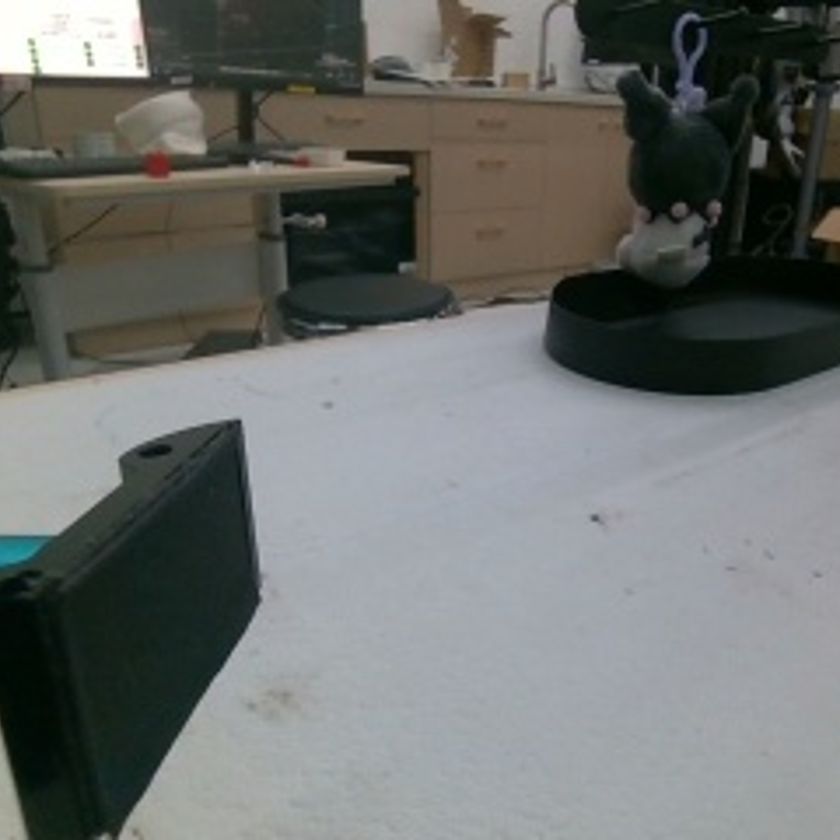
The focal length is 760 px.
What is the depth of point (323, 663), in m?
0.20
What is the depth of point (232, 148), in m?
1.74
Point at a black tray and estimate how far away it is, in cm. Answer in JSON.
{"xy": [726, 348], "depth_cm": 38.3}
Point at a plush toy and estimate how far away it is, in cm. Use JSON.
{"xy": [687, 131], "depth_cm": 45.5}
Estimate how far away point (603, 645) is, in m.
0.21
